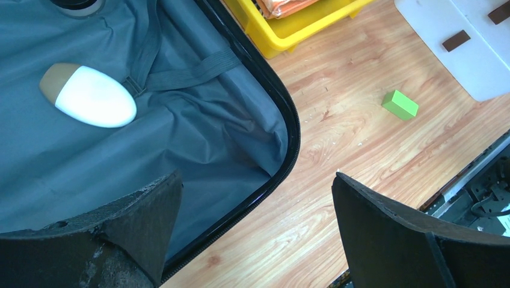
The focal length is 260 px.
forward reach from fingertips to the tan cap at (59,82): 15.4 cm.
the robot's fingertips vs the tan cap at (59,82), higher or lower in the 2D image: Lower.
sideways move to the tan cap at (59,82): Left by 22.2 cm.
